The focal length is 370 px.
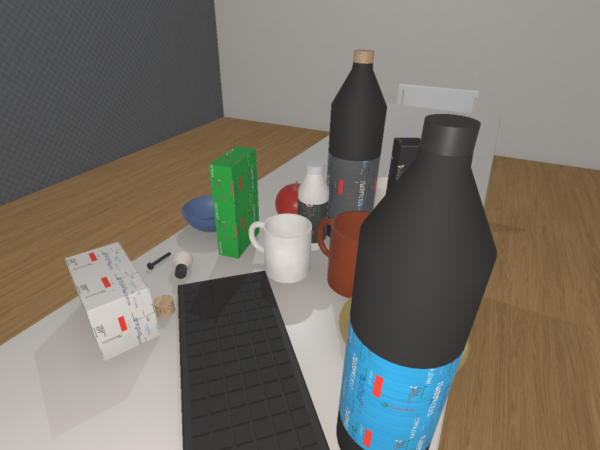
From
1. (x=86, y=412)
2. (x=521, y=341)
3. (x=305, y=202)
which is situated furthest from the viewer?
(x=521, y=341)

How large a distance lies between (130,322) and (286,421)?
21.5 cm

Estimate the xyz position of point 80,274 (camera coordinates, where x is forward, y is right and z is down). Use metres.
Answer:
(0.450, -0.268, 0.060)

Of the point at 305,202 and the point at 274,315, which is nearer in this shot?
the point at 274,315

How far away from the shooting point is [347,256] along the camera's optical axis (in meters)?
0.505

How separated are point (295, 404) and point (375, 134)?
0.398m

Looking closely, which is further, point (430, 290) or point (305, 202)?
point (305, 202)

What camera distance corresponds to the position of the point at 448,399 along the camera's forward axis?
1.335m

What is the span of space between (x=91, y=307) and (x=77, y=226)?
2.250 m

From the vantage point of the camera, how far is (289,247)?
532mm

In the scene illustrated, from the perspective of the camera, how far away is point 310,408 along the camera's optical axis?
37.4 centimetres

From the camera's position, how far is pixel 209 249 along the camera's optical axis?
0.640 metres

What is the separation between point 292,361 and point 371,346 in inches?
7.39

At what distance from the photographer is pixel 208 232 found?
0.686m

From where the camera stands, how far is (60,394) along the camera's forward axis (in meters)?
0.398

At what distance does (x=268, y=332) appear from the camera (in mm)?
456

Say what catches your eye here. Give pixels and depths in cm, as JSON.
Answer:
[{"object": "keyboard", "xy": [241, 370], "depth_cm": 41.1}, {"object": "mug", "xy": [285, 251], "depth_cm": 53.5}, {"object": "bottle", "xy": [415, 294], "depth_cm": 22.0}, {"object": "box", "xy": [113, 299], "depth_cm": 41.3}]

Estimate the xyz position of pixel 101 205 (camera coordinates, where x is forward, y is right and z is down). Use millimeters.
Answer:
(2558, -1376, -133)
